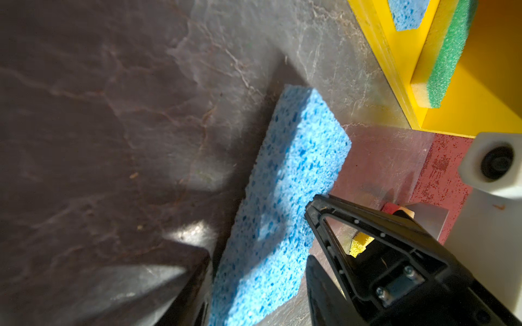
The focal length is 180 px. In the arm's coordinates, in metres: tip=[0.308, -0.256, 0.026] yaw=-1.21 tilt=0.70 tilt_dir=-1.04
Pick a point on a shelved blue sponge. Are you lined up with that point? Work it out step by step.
Shelved blue sponge: pixel (305, 147)
Spot straight below the gripper: (256, 267)
Offset right in the image ≈ 0.032 m
Offset up in the image ≈ 0.054 m
Image right, in the arm's axes = (cos(yaw), sin(yaw)) = (cos(-1.21), sin(-1.21)) = (0.353, -0.936)
Image up, in the arm's axes = (-sin(yaw), cos(yaw)) = (0.936, 0.353)
Move = offset right × image right + offset up × image up = 0.032 × (0.353, -0.936) + 0.054 × (0.936, 0.353) = (0.062, -0.011) m
Goal = tip + move = (0.308, -0.256) + (0.062, -0.011) = (0.370, -0.267) m
Length of the move = √(0.062² + (-0.011)²) = 0.063 m
Lined up (within 0.02 m)? 0.063 ≥ 0.02, so no
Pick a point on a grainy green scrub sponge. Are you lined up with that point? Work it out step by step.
Grainy green scrub sponge: pixel (448, 33)
Spot straight below the gripper: (256, 267)
Offset right in the image ≈ 0.232 m
Offset up in the image ≈ 0.128 m
Image right, in the arm's axes = (cos(yaw), sin(yaw)) = (cos(-1.21), sin(-1.21)) = (0.353, -0.936)
Image up, in the arm's axes = (-sin(yaw), cos(yaw)) = (0.936, 0.353)
Move = offset right × image right + offset up × image up = 0.232 × (0.353, -0.936) + 0.128 × (0.936, 0.353) = (0.202, -0.172) m
Goal = tip + move = (0.308, -0.256) + (0.202, -0.172) = (0.510, -0.428) m
Length of the move = √(0.202² + (-0.172)²) = 0.265 m
Lined up (within 0.02 m)? 0.265 ≥ 0.02, so no
